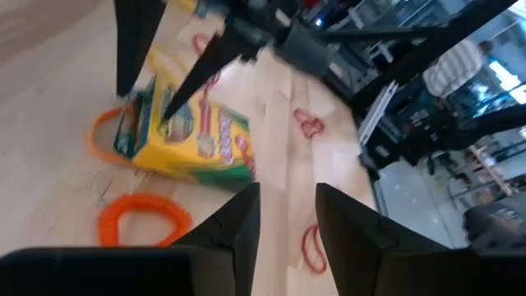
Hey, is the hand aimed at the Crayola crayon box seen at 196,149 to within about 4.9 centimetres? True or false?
False

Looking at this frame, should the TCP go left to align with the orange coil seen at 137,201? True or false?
True

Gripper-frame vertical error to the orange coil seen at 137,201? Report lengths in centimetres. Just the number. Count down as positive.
3.6

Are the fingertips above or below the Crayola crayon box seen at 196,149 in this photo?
Below

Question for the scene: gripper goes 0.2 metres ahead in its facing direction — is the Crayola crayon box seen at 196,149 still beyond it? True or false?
False

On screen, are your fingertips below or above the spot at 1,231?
Above

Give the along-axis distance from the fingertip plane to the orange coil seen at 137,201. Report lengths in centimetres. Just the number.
5.5

